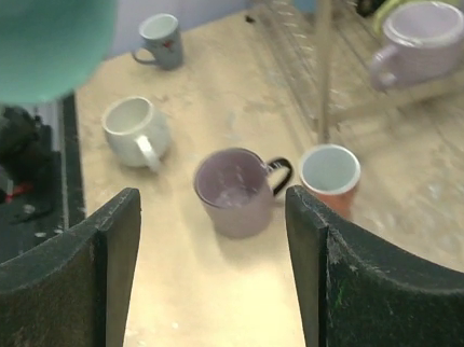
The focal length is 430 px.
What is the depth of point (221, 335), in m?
0.485
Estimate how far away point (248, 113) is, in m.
0.698
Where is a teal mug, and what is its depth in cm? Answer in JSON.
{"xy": [19, 1], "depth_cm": 23.3}
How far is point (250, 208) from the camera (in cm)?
50.3
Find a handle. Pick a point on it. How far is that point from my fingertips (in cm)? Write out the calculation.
Where the fingertips would meet: at (212, 192), depth: about 15.0 cm
Handle: at (141, 141), depth: about 60.2 cm
Forward = object depth - fingertip depth = 60.2 - 15.0 = 45.2 cm
Right of the fingertips: about -10.3 cm
Down from the fingertips: about -2.5 cm
Straight-line distance = sqrt(forward^2 + right^2 + down^2) = sqrt(45.2^2 + (-10.3)^2 + (-2.5)^2) = 46.4 cm
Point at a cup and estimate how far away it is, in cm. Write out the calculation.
Location: (233, 190)
Edge pixels: (216, 230), (254, 153)
Apparent size = sqrt((254 - 216)^2 + (230 - 153)^2) = 86 px
Actual size: about 11.1 cm
Distance = focal length * actual size / apparent size = 430 * 11.1 / 86 = 55.5 cm
